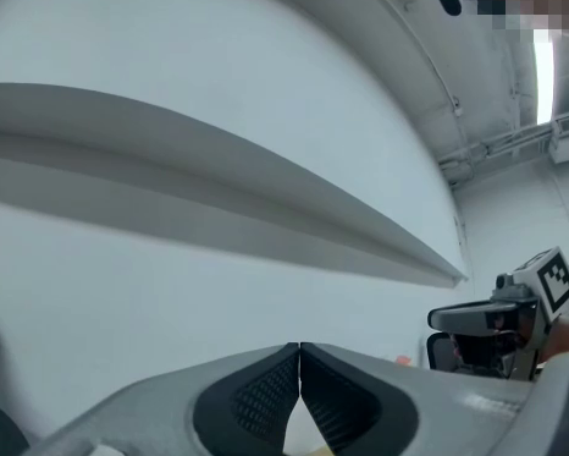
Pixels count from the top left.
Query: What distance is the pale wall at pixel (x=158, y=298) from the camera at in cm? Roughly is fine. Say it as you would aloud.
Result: thirty centimetres
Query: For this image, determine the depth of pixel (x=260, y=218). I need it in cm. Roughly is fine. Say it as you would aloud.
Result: forty-eight centimetres
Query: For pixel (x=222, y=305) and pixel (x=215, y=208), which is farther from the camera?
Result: pixel (x=215, y=208)
